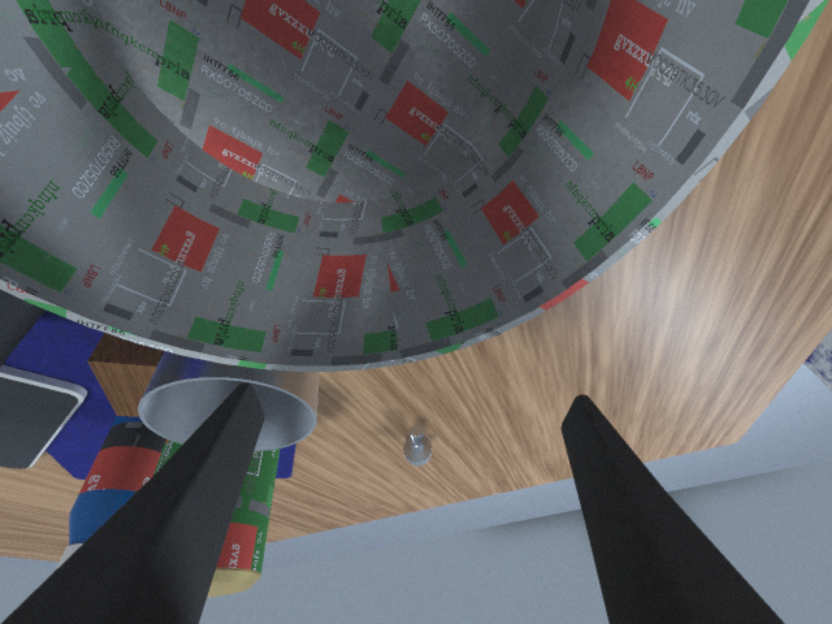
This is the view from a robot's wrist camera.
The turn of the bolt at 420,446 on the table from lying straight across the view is 88°.
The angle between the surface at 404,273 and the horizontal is 75°.
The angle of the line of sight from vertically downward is 48°.
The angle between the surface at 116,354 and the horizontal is 90°.
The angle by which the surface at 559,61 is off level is 73°.
